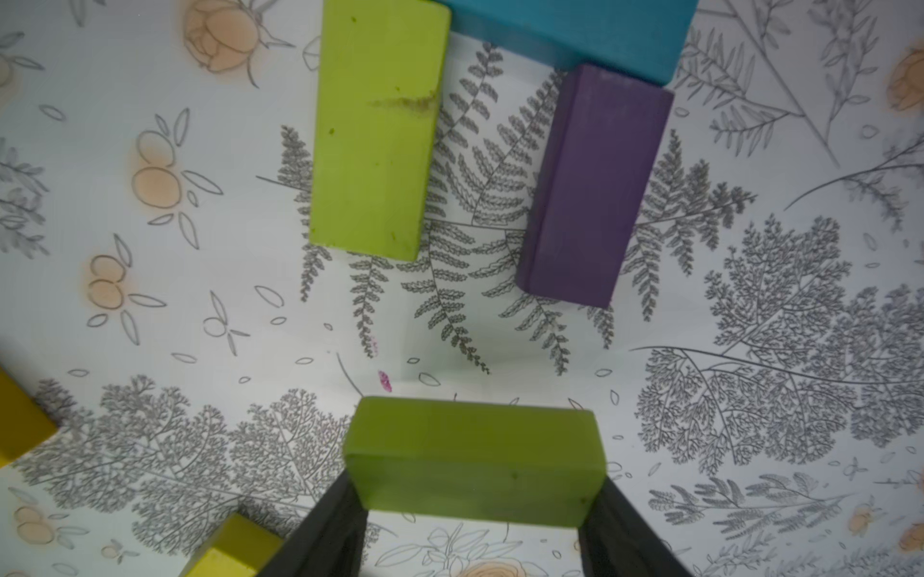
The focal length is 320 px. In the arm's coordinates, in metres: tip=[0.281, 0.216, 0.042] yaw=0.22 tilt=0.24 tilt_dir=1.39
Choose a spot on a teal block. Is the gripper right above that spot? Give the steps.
Teal block: pixel (574, 30)
Where the gripper would land: (468, 475)
Offset right in the picture ~ 0.027 m
Offset up in the picture ~ 0.113 m
Picture right, in the arm's axes = (cos(yaw), sin(yaw)) = (cos(0.22), sin(0.22)) = (0.976, 0.218)
Picture up, in the arm's axes = (-sin(yaw), cos(yaw)) = (-0.218, 0.976)
Move = offset right * picture right + offset up * picture up = 0.027 * (0.976, 0.218) + 0.113 * (-0.218, 0.976) = (0.002, 0.116) m
Target = tip + move = (0.281, 0.216) + (0.002, 0.116) = (0.283, 0.332) m
Length of the move = sqrt(0.002**2 + 0.116**2) = 0.116 m
Lined up (within 0.02 m)? 0.116 >= 0.02, so no
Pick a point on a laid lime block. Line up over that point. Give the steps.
Laid lime block: pixel (378, 130)
Where the gripper would land: (468, 475)
Offset right in the picture ~ -0.023 m
Offset up in the picture ~ 0.089 m
Picture right, in the arm's axes = (cos(yaw), sin(yaw)) = (cos(0.22), sin(0.22)) = (0.976, 0.218)
Picture up, in the arm's axes = (-sin(yaw), cos(yaw)) = (-0.218, 0.976)
Move = offset right * picture right + offset up * picture up = -0.023 * (0.976, 0.218) + 0.089 * (-0.218, 0.976) = (-0.042, 0.082) m
Target = tip + move = (0.281, 0.216) + (-0.042, 0.082) = (0.239, 0.298) m
Length of the move = sqrt((-0.042)**2 + 0.082**2) = 0.092 m
Lined up already (within 0.02 m)? 0.092 >= 0.02, so no
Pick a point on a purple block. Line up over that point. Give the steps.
Purple block: pixel (590, 185)
Where the gripper would land: (468, 475)
Offset right in the picture ~ 0.036 m
Offset up in the picture ~ 0.077 m
Picture right, in the arm's axes = (cos(yaw), sin(yaw)) = (cos(0.22), sin(0.22)) = (0.976, 0.218)
Picture up, in the arm's axes = (-sin(yaw), cos(yaw)) = (-0.218, 0.976)
Move = offset right * picture right + offset up * picture up = 0.036 * (0.976, 0.218) + 0.077 * (-0.218, 0.976) = (0.018, 0.083) m
Target = tip + move = (0.281, 0.216) + (0.018, 0.083) = (0.299, 0.299) m
Length of the move = sqrt(0.018**2 + 0.083**2) = 0.085 m
Lined up already (within 0.02 m)? 0.085 >= 0.02, so no
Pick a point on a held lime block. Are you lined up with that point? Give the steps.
Held lime block: pixel (475, 449)
Where the gripper would land: (468, 475)
Offset right in the picture ~ 0.000 m
Offset up in the picture ~ 0.022 m
Picture right, in the arm's axes = (cos(yaw), sin(yaw)) = (cos(0.22), sin(0.22)) = (0.976, 0.218)
Picture up, in the arm's axes = (-sin(yaw), cos(yaw)) = (-0.218, 0.976)
Move = offset right * picture right + offset up * picture up = 0.000 * (0.976, 0.218) + 0.022 * (-0.218, 0.976) = (-0.005, 0.021) m
Target = tip + move = (0.281, 0.216) + (-0.005, 0.021) = (0.276, 0.237) m
Length of the move = sqrt((-0.005)**2 + 0.021**2) = 0.022 m
Lined up (within 0.02 m)? 0.022 >= 0.02, so no
